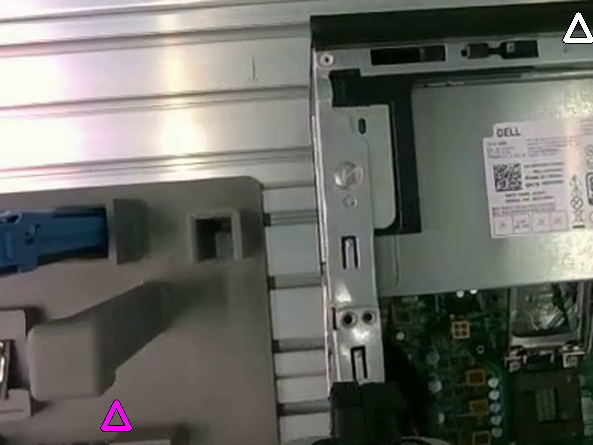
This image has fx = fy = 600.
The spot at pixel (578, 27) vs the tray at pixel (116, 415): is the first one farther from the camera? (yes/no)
no
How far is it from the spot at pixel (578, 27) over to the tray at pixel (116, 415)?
~33.0 centimetres
